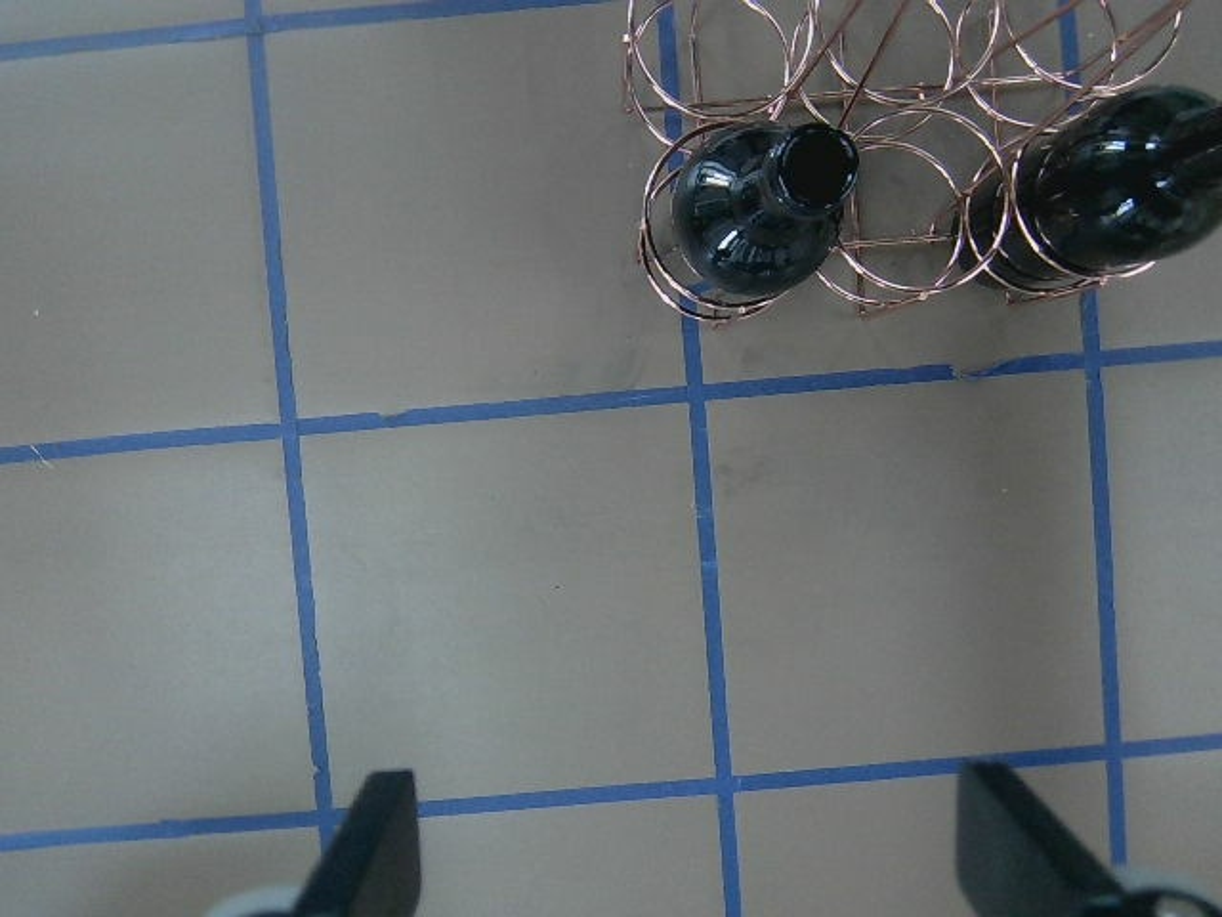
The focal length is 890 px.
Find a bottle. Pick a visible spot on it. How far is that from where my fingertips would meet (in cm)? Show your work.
Where the fingertips would meet: pixel (680, 778), depth ≈ 16.0 cm
Bottle: pixel (783, 237), depth ≈ 34.3 cm
Ahead = object depth - fingertip depth = 34.3 - 16.0 = 18.3 cm
Right of the fingertips ≈ 5.3 cm
Down from the fingertips ≈ -14.3 cm
Distance = √(ahead² + right² + down²) = √(18.3² + 5.3² + (-14.3)²) = 23.8 cm
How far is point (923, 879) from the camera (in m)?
0.54
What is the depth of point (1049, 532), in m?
0.53
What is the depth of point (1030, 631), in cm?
53.4
